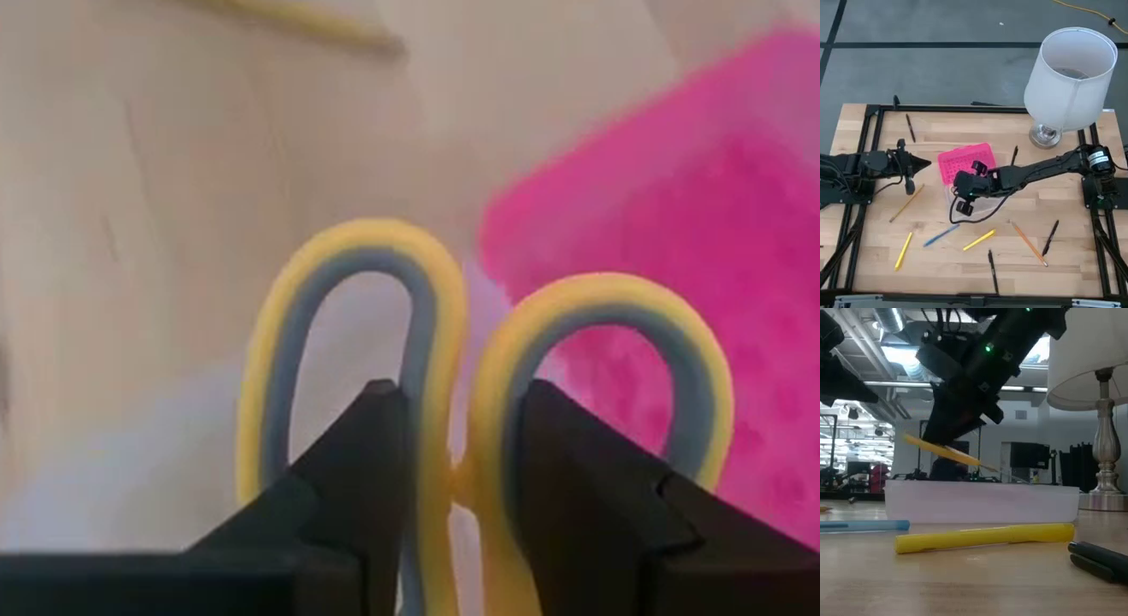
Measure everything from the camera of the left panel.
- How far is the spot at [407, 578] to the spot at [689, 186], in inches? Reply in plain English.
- distance from the spot at [407, 578] to the spot at [689, 186] is roughly 6.7 inches
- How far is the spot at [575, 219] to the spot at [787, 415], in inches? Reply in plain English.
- distance from the spot at [575, 219] to the spot at [787, 415] is roughly 3.2 inches
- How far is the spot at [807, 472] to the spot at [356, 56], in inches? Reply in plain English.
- distance from the spot at [807, 472] to the spot at [356, 56] is roughly 7.4 inches
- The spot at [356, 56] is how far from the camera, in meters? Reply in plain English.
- From the lens, the spot at [356, 56] is about 0.234 meters away.
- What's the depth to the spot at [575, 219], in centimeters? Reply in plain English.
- Relative to the camera, the spot at [575, 219] sits at a depth of 21.1 centimeters.
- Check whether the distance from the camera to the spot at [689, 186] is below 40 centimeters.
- Yes.
